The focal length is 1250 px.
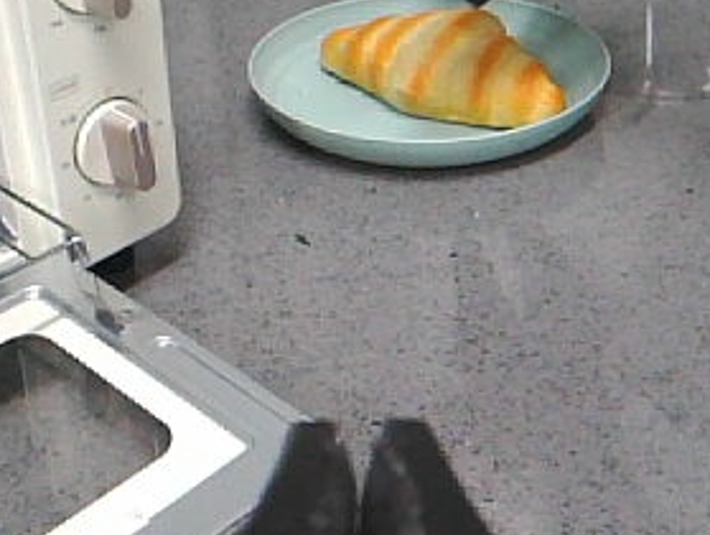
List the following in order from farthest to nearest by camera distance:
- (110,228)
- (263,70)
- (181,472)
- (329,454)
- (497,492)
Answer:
(263,70) > (110,228) > (497,492) > (181,472) > (329,454)

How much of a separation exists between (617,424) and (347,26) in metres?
0.337

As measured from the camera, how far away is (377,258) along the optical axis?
0.563m

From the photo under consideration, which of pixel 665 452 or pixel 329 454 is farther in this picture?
pixel 665 452

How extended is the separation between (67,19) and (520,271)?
0.730 ft

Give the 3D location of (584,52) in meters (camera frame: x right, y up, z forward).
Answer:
(0.128, 0.120, 0.694)

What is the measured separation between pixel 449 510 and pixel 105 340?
37.3 centimetres

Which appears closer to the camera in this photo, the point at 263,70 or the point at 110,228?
the point at 110,228

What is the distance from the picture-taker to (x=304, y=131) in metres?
0.627

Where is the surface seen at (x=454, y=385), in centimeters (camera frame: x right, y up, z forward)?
(3.8, -4.5, 48.8)

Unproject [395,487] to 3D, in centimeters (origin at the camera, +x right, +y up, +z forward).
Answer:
(0.3, -1.7, 9.8)

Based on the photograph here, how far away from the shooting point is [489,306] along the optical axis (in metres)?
0.529

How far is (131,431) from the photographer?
435 millimetres

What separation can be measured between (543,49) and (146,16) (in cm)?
30.7

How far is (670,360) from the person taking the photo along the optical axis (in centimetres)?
49.4

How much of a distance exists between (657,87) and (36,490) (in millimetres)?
406

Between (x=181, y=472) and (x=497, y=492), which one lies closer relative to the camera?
(x=181, y=472)

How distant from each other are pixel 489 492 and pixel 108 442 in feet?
0.438

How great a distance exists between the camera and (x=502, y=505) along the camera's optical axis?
434 mm

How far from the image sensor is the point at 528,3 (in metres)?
0.739

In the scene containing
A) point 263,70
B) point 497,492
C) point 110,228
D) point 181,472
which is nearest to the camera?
point 181,472

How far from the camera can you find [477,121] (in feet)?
2.117

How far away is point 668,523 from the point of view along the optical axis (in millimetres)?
425
